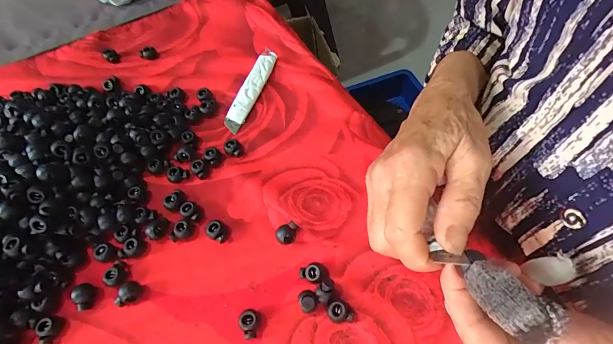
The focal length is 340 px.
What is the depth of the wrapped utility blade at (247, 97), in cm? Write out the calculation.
Edge pixels: (272, 51), (228, 129)
True span ≈ 9.4 cm
Span in pixels = √((272 - 228)² + (129 - 51)²) = 90 px
Depth = focal length · true span / span in pixels = 340 · 9.4 / 90 = 35.5 cm
